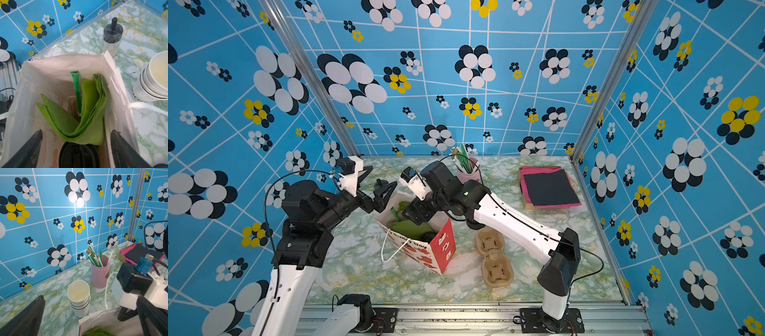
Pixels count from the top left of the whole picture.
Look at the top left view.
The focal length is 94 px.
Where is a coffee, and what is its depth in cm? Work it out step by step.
Pixel: (79, 155)
Endpoints: (59, 154), (98, 154)
Size in the image = 98 - 59 = 39 px
Physical size: about 8.2 cm
Distance = focal length * physical size / size in the image = 94 * 8.2 / 39 = 19.8 cm
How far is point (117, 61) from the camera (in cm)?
39.3
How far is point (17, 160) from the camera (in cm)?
6.2
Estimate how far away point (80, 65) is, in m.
0.149
